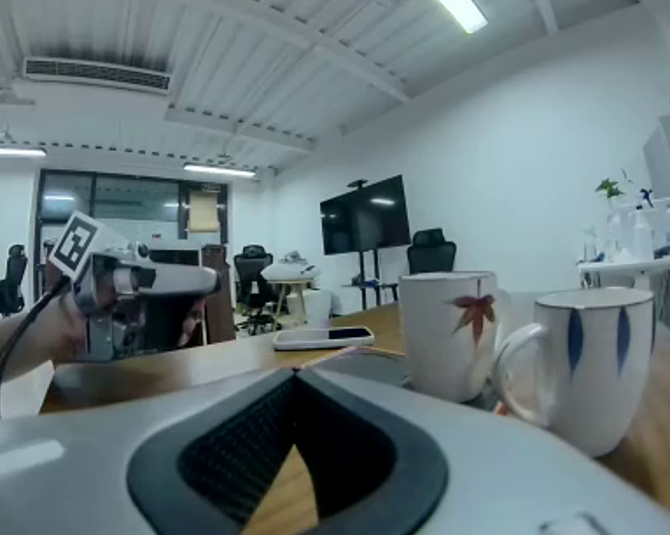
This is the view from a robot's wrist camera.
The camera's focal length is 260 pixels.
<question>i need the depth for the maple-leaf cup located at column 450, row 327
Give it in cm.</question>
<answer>Around 18 centimeters.</answer>
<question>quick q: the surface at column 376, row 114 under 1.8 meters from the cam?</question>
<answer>Nope</answer>
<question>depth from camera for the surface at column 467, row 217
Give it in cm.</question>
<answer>Its depth is about 246 centimeters.</answer>
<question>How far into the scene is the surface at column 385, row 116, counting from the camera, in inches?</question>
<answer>Roughly 119 inches from the viewpoint.</answer>
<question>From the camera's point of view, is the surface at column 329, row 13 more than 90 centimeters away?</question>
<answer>Yep</answer>
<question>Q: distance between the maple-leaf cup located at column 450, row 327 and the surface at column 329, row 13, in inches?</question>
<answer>About 105 inches, straight-line.</answer>
